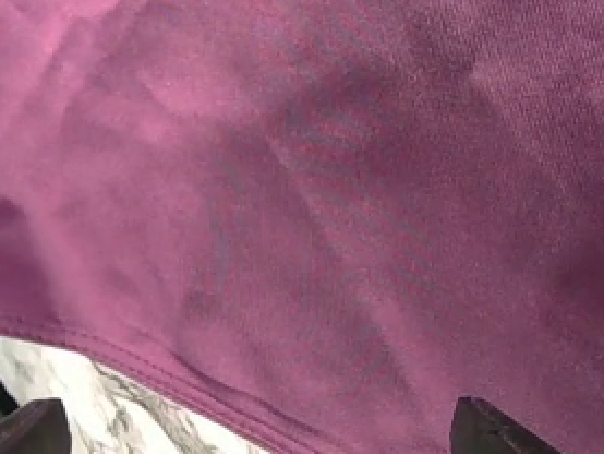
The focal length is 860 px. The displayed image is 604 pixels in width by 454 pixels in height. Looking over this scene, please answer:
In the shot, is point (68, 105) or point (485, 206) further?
point (68, 105)

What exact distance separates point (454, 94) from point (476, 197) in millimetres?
20

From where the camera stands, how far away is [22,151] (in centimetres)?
24.8

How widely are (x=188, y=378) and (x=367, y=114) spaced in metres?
0.10

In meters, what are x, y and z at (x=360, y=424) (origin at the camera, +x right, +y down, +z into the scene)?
(0.015, 0.049, 0.211)

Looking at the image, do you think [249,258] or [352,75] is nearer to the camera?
[352,75]

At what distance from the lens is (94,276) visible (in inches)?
9.90

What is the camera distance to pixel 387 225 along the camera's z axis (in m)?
0.18

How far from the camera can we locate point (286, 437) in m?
0.23

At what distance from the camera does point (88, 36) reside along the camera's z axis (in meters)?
0.22

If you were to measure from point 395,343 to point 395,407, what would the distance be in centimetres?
1.8

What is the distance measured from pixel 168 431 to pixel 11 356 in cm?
7.8

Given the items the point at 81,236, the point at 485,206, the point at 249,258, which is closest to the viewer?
the point at 485,206

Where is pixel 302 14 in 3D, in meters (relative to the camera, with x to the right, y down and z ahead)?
(0.000, -0.042, 0.176)

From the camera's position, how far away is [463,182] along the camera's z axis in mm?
167

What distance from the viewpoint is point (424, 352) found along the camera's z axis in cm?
19.0

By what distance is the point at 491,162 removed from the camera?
0.532 ft

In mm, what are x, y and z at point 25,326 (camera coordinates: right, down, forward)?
(-88, 32, 269)

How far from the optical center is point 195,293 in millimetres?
228

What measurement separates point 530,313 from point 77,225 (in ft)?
0.45

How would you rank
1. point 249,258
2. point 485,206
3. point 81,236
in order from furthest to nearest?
point 81,236 → point 249,258 → point 485,206

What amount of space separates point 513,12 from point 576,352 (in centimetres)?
6.4

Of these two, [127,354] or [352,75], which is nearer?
[352,75]
